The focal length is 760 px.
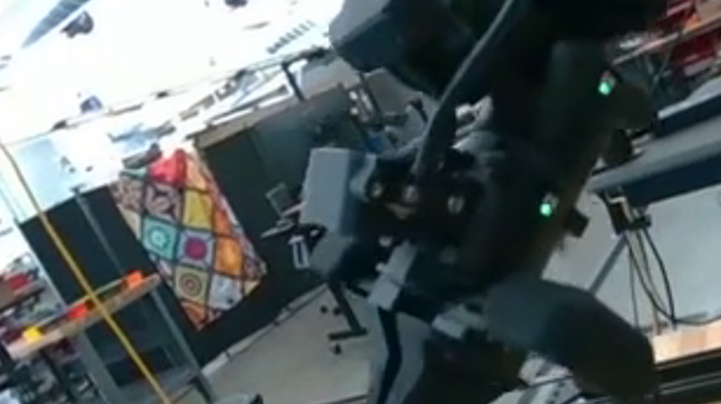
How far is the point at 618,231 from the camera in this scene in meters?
1.195

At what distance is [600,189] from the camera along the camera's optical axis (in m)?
1.132

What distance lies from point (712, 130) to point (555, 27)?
0.865 metres

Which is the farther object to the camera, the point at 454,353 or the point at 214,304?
the point at 214,304

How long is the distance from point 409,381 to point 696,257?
11.230 feet

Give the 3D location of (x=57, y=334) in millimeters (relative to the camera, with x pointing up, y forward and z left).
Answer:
(-671, 3889, 1507)

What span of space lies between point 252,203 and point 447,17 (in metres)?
5.604

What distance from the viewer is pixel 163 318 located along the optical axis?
4563 millimetres

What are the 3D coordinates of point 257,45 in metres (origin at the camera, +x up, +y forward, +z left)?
(1.126, 5.848, 0.741)

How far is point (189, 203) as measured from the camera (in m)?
5.784

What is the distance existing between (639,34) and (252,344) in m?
5.671

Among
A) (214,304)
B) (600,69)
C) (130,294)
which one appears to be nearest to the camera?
(600,69)

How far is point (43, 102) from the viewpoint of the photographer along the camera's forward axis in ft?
17.597

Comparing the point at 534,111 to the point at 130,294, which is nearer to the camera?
the point at 534,111

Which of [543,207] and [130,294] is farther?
[130,294]

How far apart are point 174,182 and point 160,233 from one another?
39.6cm

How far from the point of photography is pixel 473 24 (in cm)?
29.9

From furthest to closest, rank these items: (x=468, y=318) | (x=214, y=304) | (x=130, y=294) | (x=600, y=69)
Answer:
1. (x=214, y=304)
2. (x=130, y=294)
3. (x=600, y=69)
4. (x=468, y=318)

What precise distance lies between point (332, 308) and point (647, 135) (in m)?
4.446

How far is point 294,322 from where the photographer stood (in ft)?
19.338

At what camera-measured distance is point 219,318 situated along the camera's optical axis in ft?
18.786

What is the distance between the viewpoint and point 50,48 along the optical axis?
5.430 meters

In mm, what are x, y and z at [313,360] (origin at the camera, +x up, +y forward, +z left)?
(-998, 4748, 290)
